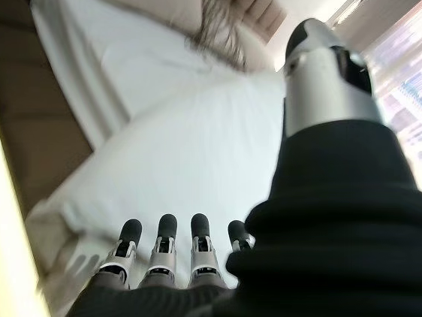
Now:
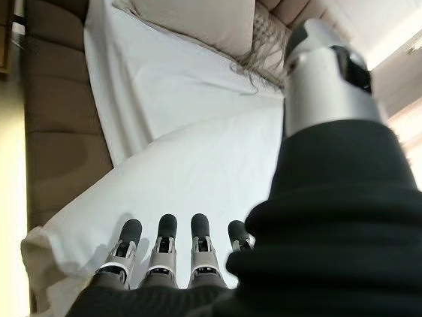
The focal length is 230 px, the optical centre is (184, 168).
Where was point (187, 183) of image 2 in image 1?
[171, 151]
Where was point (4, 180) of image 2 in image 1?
out of view
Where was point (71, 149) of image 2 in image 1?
[48, 133]
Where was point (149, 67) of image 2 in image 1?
[113, 48]
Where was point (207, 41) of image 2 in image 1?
[161, 17]
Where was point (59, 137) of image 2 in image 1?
[33, 123]
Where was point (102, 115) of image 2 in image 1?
[71, 97]
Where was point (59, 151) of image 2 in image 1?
[36, 136]
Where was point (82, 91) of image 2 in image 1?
[44, 74]
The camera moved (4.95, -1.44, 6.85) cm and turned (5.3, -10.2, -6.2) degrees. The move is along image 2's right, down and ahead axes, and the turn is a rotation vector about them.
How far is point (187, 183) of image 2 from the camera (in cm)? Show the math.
Same point in image 1: (171, 151)
Lens distortion: small
With the camera's turn undone = (171, 151) rotated by (-5.3, 10.2, 6.2) degrees = (213, 173)
Shift in x = 213 - 187 = 26 px
Pixels from centre = 213 - 184 = 29 px
Depth = (focal length × move right - pixels from centre × move ahead) / shift = (230 × 4.95 - 29 × 6.85) / 26 = (1138.5 - 198.65) / 26 = 939.85 / 26 = 36.1 cm
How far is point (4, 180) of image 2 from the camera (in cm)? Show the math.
Same point in image 1: out of view, so can't triangulate
Depth ≈ 62.6 cm
